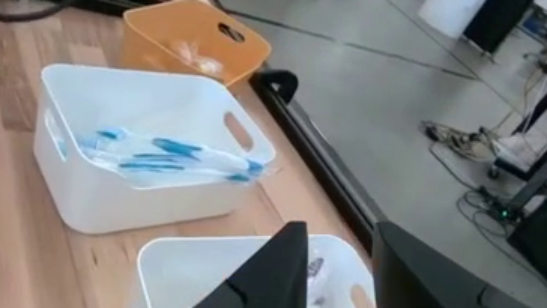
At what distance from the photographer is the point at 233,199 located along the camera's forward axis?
0.492m

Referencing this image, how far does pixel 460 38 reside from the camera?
634.8 cm

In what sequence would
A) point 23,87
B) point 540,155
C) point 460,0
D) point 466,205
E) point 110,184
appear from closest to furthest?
1. point 110,184
2. point 23,87
3. point 466,205
4. point 540,155
5. point 460,0

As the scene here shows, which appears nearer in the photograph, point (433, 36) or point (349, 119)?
point (349, 119)

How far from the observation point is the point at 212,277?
378 mm

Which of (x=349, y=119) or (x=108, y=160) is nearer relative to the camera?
(x=108, y=160)

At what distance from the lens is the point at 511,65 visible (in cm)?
619.6

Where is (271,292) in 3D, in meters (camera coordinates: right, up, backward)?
(0.000, -0.020, -0.072)

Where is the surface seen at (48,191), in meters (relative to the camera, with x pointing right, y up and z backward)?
(-0.194, -0.033, -0.430)

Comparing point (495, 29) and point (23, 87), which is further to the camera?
point (495, 29)

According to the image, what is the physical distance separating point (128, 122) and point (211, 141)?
92mm

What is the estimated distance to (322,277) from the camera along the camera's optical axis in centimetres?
40.7

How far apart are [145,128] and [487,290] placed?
49.7 centimetres

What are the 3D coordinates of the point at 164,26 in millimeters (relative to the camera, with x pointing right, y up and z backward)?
(-149, 175, -678)

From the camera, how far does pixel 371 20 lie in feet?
17.158

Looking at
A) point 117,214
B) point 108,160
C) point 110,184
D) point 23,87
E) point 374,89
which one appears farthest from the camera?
point 374,89

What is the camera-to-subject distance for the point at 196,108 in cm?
55.5

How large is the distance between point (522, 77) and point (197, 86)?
6.366m

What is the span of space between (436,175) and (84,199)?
2.915m

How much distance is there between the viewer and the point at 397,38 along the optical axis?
17.070 ft

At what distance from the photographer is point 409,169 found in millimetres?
2927

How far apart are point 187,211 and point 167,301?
0.123 metres

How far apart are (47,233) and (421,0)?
20.767ft
